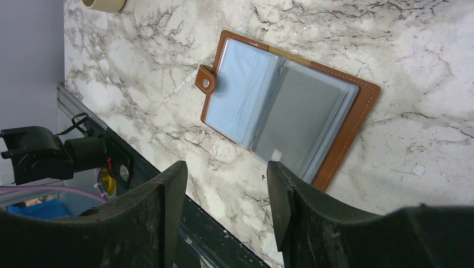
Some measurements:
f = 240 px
Compared with the fingertips, the card holder at (x=287, y=106) sits off to the side by 0.049 meters to the right.
The range from the camera to the card holder at (x=287, y=106) is 0.208 meters.
The lateral shift required before the jaws line up with the grey credit card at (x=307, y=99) is 0.063 meters to the right.
The distance between the camera and the grey credit card comes out to 0.196 meters.
